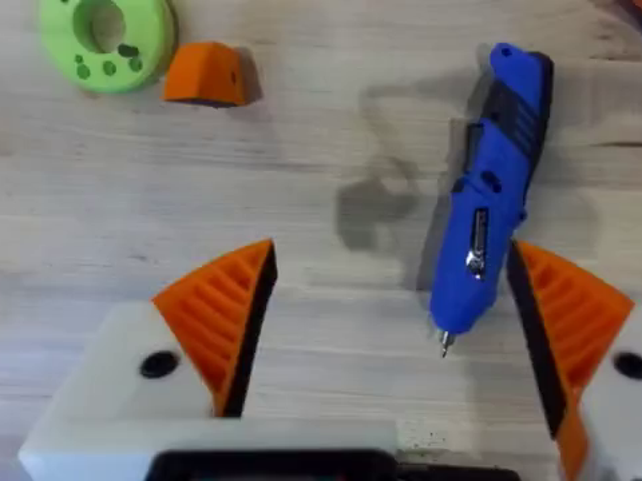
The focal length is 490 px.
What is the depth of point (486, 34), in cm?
34.6
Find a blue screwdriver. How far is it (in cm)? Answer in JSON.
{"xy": [492, 201], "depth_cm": 33.0}
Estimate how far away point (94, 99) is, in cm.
36.5
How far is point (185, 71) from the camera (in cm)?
28.5
